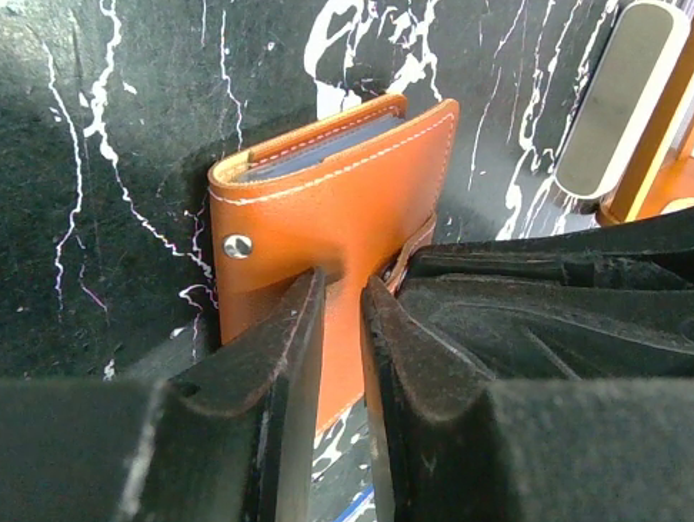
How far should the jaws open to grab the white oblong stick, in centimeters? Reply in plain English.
The white oblong stick is roughly 3.8 cm across.
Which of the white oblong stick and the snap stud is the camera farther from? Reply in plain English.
Out of the white oblong stick and the snap stud, the one further from the camera is the white oblong stick.
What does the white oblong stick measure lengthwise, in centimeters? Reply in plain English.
Measured end to end, the white oblong stick is approximately 10.6 cm.
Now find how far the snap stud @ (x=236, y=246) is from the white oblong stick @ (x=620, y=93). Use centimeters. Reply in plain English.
Taking depth into account, the white oblong stick and the snap stud are 24.2 cm apart.
